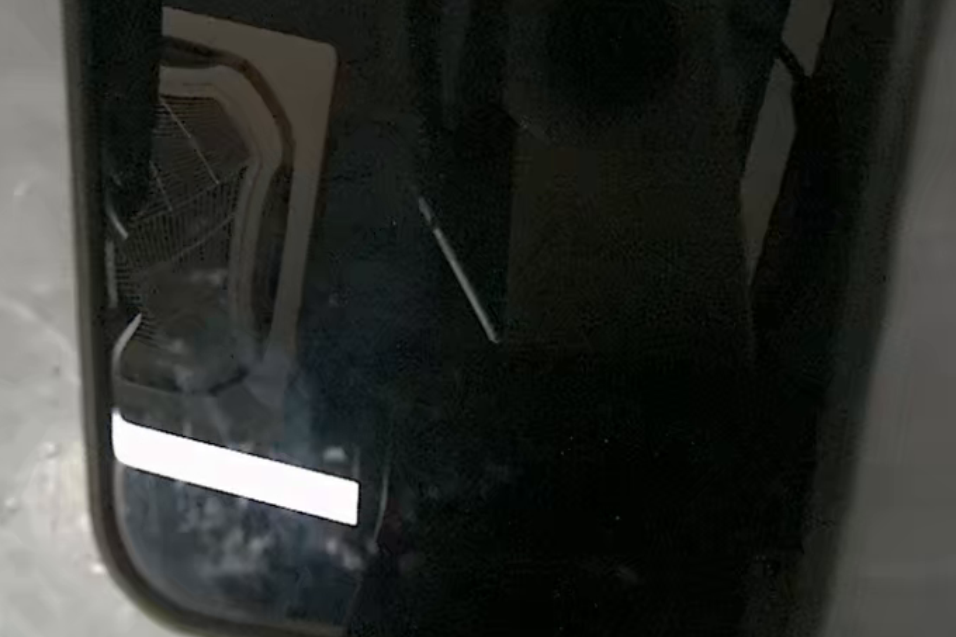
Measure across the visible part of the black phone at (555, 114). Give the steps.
Actual size ≈ 8.0 cm
Edges: (70, 114), (910, 114)
Apparent size = 910 − 70 = 840 px
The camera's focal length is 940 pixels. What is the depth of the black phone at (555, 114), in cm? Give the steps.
Distance from the camera = focal length × actual size / apparent size = 940 × 8.0 / 840 = 9.0 cm
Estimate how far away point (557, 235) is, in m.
0.091
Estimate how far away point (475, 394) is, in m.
0.097
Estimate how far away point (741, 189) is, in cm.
8.8
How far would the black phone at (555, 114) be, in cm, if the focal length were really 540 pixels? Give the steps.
Distance from the camera = focal length × actual size / apparent size = 540 × 8.0 / 840 = 5.1 cm
